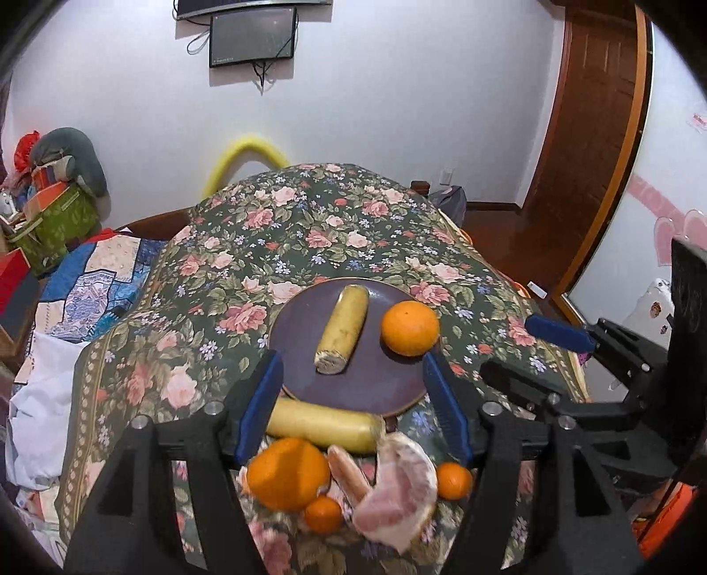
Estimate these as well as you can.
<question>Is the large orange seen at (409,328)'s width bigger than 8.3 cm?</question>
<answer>no</answer>
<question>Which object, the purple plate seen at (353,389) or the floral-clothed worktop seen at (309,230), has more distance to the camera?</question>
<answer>floral-clothed worktop</answer>
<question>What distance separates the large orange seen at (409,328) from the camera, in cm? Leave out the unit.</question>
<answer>27.6</answer>
